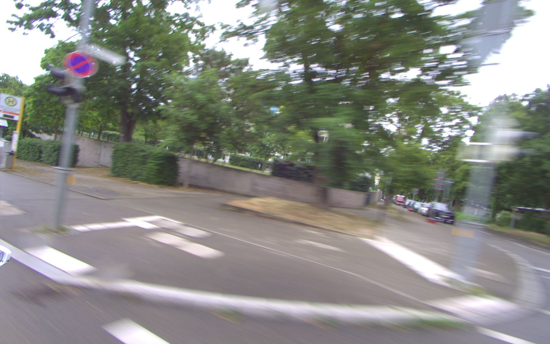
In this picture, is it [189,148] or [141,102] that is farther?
[141,102]

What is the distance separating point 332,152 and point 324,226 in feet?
7.20

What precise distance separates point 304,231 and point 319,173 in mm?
3557

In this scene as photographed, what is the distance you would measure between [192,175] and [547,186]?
25221 millimetres

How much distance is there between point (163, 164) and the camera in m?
13.9

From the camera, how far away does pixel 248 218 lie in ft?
28.1

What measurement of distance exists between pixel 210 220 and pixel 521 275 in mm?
7917

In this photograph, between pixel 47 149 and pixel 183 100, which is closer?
pixel 183 100

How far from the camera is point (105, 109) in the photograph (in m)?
16.9

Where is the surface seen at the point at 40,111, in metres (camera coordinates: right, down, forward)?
(-14.78, -4.14, 17.73)

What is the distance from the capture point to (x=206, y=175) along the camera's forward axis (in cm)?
1651

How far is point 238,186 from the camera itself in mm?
15378

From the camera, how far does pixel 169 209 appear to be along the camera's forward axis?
27.5 feet

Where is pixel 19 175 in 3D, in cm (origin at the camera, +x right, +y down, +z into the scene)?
(-1102, -17, 1213)

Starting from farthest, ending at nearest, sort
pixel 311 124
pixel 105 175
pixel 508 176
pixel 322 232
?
1. pixel 508 176
2. pixel 105 175
3. pixel 311 124
4. pixel 322 232

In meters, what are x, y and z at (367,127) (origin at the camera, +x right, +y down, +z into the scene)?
(2.97, -1.62, 9.24)

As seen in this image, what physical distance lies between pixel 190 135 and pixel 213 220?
261 inches

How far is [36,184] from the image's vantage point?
10.2 meters

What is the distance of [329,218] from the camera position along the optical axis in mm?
9476

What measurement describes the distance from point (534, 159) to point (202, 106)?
84.9ft

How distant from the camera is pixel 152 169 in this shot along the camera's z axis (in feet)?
45.4

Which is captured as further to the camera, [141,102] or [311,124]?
[141,102]

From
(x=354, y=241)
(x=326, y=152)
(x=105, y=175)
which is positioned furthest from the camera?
(x=105, y=175)
